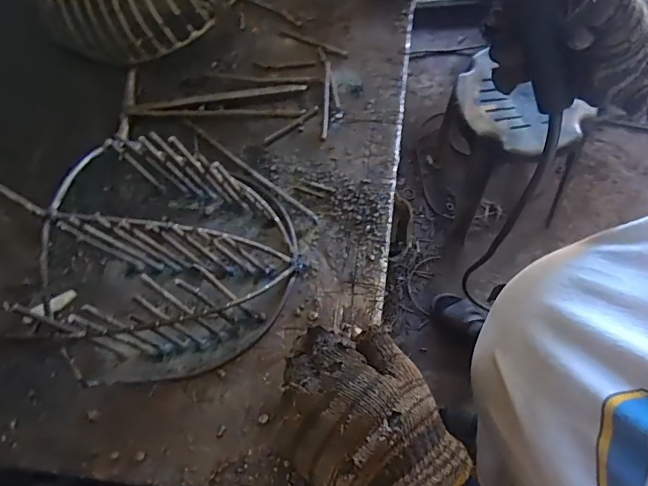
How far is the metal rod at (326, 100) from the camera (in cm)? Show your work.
Edge pixels: (327, 59), (324, 141)
Physical span: about 9.6 cm
Span in pixels = sqrt((327 - 324)^2 + (141 - 59)^2) = 82 px
Focal length: about 460 px
Depth = focal length * physical span / span in pixels = 460 * 9.6 / 82 = 53.9 cm
